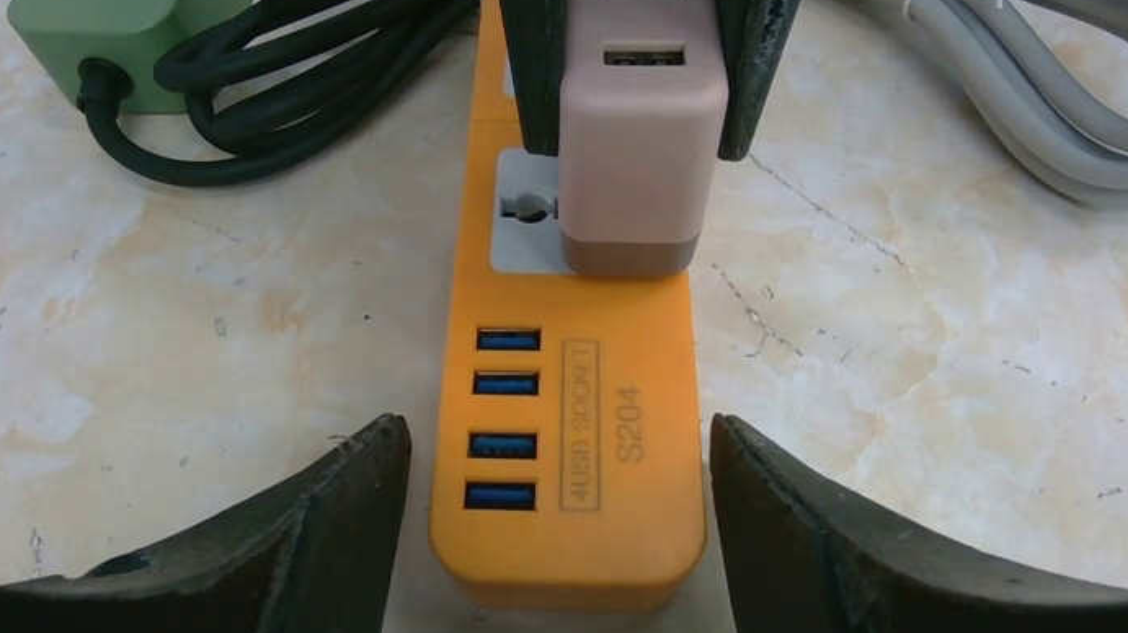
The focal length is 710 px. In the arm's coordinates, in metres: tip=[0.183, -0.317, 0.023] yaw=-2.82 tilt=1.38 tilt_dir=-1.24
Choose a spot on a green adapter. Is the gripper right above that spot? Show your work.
Green adapter: at (139, 5)
Where the gripper would land: (556, 432)
Offset right in the picture: about -0.112 m
Offset up in the picture: about 0.114 m
Picture right, in the arm's axes = (cos(yaw), sin(yaw)) = (cos(-2.82), sin(-2.82)) = (-0.949, -0.316)
Picture up, in the arm's axes = (-sin(yaw), cos(yaw)) = (0.316, -0.949)
Move = offset right * picture right + offset up * picture up = -0.112 * (-0.949, -0.316) + 0.114 * (0.316, -0.949) = (0.142, -0.073) m
Target = tip + move = (0.183, -0.317) + (0.142, -0.073) = (0.325, -0.390) m
Length of the move = sqrt(0.142^2 + (-0.073)^2) = 0.160 m
Lined up (within 0.02 m)? 0.160 >= 0.02, so no
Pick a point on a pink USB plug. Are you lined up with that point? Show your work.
Pink USB plug: at (635, 113)
Where the gripper would land: (556, 432)
Offset right in the picture: about 0.015 m
Offset up in the picture: about 0.024 m
Picture right, in the arm's axes = (cos(yaw), sin(yaw)) = (cos(-2.82), sin(-2.82)) = (-0.949, -0.316)
Picture up, in the arm's axes = (-sin(yaw), cos(yaw)) = (0.316, -0.949)
Move = offset right * picture right + offset up * picture up = 0.015 * (-0.949, -0.316) + 0.024 * (0.316, -0.949) = (-0.007, -0.028) m
Target = tip + move = (0.183, -0.317) + (-0.007, -0.028) = (0.176, -0.345) m
Length of the move = sqrt((-0.007)^2 + (-0.028)^2) = 0.029 m
Lined up (within 0.02 m)? 0.029 >= 0.02, so no
